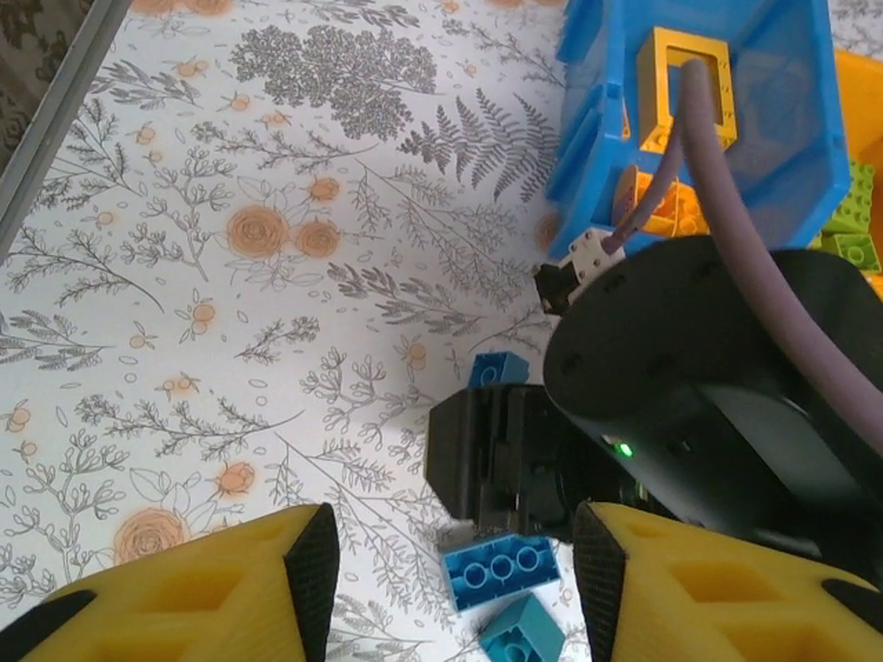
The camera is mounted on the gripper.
If the orange-yellow studded plastic brick near 667,48 started tipping sideways toward the lime green studded brick near 857,248, which side of the orange-yellow studded plastic brick near 667,48, right or left as the camera sees it, would need a brace?
right

If the camera rolled a full turn around its lens axis, which side of the image would the orange-yellow studded plastic brick near 667,48 be on, right or left?
right

